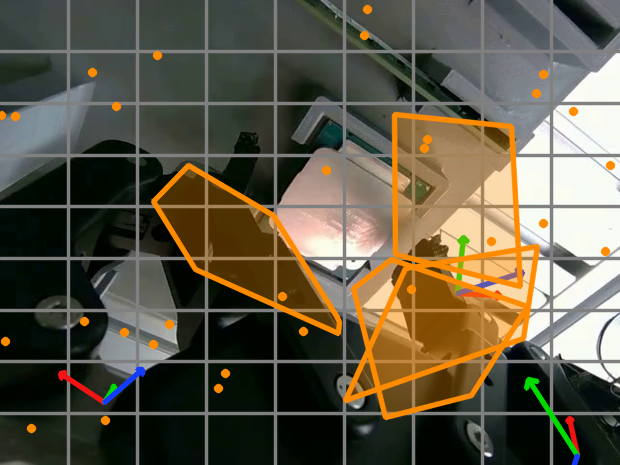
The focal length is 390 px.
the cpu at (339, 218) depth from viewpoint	14.3 centimetres
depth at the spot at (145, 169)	9.9 centimetres
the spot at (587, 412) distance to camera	9.2 centimetres
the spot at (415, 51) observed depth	12.4 centimetres
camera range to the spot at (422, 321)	12.7 centimetres
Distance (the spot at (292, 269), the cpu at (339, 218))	6.0 centimetres
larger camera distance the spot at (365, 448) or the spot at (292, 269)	the spot at (292, 269)
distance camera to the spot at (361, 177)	13.5 centimetres
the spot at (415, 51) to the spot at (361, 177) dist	4.4 centimetres
